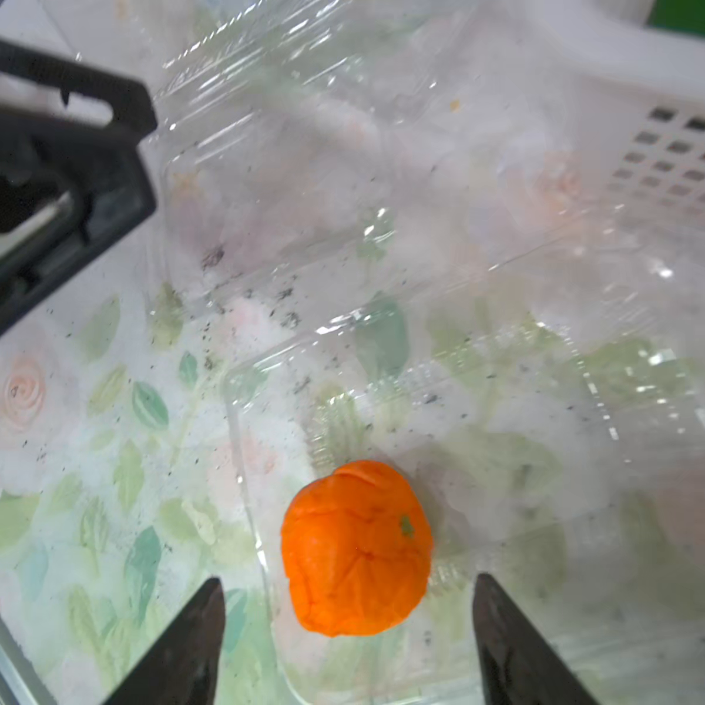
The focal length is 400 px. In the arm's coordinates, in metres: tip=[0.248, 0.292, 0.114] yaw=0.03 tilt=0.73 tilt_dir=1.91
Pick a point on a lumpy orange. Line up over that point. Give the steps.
Lumpy orange: at (358, 541)
Going straight down, the gripper lands at: (386, 549)
Gap right in the image ≈ -0.010 m
Gap up in the image ≈ 0.003 m
Image right, in the arm's axes = (cos(yaw), sin(yaw)) = (cos(0.03), sin(0.03)) = (1.000, 0.030)
Image up, in the arm's axes = (-sin(yaw), cos(yaw)) = (-0.030, 1.000)
Move = gap right × image right + gap up × image up = -0.010 × (1.000, 0.030) + 0.003 × (-0.030, 1.000) = (-0.010, 0.003) m
Goal = tip + move = (0.248, 0.292) + (-0.010, 0.003) = (0.238, 0.295) m
Length of the move = √((-0.010)² + 0.003²) = 0.010 m
Lined up before the move (within 0.02 m)? 0.010 < 0.02, so yes
